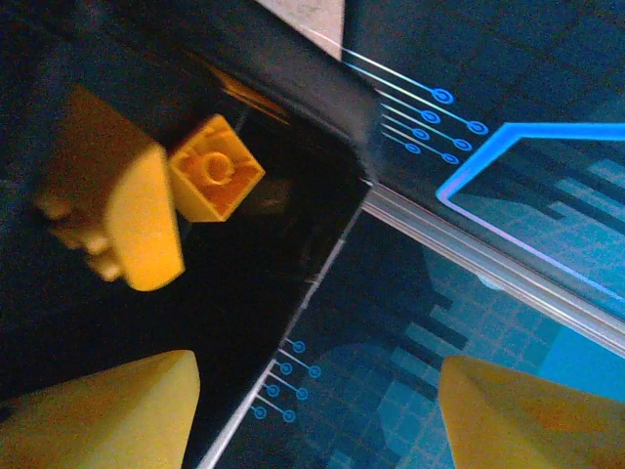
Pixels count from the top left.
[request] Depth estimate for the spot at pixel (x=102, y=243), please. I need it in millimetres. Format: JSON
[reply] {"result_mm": 100}
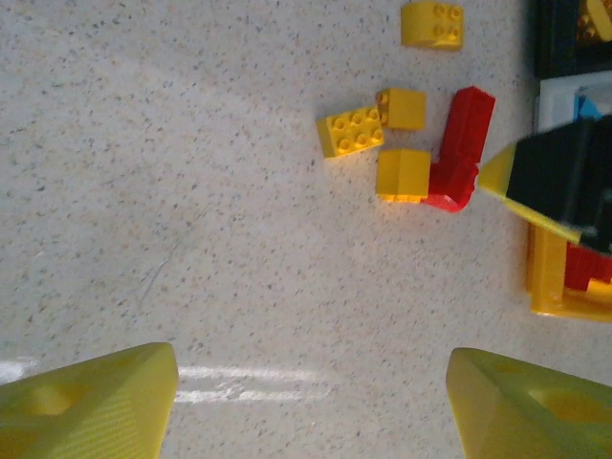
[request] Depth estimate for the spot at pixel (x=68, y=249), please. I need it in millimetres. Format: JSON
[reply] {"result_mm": 237}
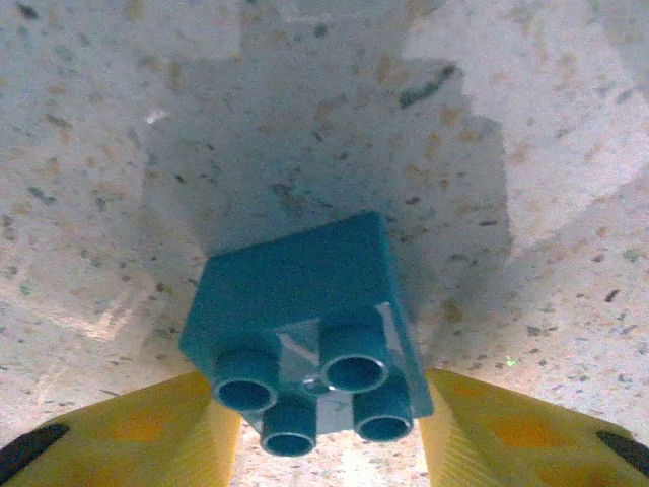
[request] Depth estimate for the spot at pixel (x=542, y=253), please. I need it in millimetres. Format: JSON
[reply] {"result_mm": 70}
